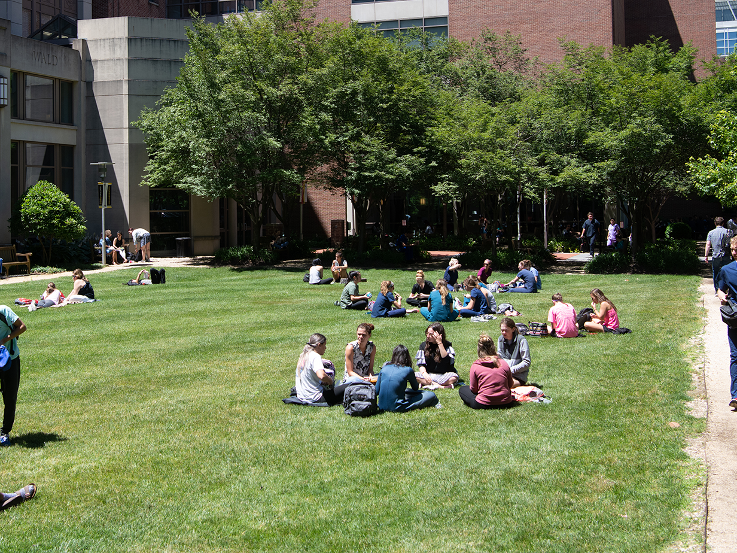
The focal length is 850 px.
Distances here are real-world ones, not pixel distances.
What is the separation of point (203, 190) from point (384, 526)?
27240mm

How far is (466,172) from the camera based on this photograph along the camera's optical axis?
31285 millimetres

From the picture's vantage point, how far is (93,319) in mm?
18702

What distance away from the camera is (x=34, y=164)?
35805 millimetres

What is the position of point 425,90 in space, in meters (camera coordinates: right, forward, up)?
(2.22, 34.16, 7.44)

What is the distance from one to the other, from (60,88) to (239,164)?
10.3 m

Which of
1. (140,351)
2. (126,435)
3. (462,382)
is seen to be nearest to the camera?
(126,435)

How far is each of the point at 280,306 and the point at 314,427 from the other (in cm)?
1161

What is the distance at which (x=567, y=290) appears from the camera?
80.7 feet

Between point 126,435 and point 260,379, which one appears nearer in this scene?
point 126,435

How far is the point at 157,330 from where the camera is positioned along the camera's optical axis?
17216 mm

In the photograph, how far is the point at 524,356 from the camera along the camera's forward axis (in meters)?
11.4

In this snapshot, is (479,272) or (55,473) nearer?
(55,473)

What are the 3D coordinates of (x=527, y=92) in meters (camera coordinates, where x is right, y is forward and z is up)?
(6.95, 38.14, 8.10)

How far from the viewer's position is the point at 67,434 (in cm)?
930

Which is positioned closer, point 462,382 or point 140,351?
point 462,382

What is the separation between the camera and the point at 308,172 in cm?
3577

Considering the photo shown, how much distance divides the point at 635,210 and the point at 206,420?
2581cm

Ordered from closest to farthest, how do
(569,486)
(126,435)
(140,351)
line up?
(569,486), (126,435), (140,351)

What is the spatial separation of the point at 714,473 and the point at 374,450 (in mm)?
3088

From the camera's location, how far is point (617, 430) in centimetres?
922

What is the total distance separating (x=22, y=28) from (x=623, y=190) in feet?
101

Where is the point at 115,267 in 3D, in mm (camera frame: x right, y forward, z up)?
(-10258, 33430, 351)
